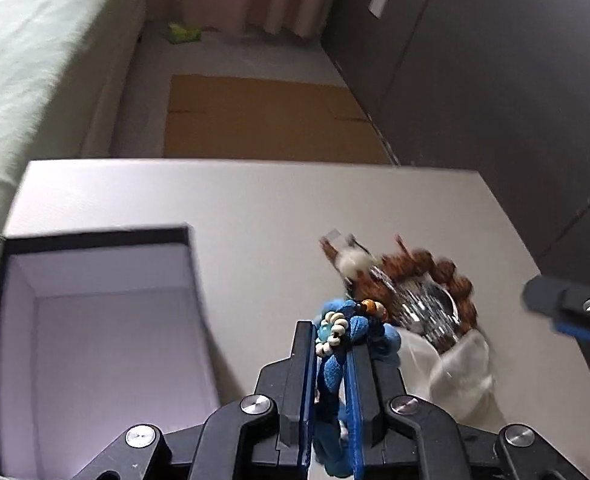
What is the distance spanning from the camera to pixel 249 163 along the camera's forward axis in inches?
11.65

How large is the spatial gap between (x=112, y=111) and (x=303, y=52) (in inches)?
39.51

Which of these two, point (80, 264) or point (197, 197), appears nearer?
point (80, 264)

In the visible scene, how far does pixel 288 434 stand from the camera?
73 millimetres

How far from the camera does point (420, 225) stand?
0.296m

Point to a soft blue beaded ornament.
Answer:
(341, 342)

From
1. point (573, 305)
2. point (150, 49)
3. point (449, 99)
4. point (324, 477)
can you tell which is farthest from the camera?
point (150, 49)

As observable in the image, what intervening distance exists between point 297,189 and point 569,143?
57.0 cm

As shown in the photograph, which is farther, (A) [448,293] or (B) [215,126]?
(B) [215,126]

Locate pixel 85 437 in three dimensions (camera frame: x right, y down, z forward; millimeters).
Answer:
(-107, 98, 146)

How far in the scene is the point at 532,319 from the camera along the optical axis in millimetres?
256

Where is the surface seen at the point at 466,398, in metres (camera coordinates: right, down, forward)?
(0.098, 0.093, 0.187)

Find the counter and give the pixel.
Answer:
[234, 202]

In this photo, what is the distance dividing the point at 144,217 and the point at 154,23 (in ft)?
4.824

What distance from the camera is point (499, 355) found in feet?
0.756

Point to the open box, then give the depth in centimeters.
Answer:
(94, 348), 17.6 centimeters

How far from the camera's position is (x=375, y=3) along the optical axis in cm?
111.0

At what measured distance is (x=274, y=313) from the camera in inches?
8.73

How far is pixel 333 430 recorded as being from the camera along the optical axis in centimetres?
9.8

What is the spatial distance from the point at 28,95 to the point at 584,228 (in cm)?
84.3
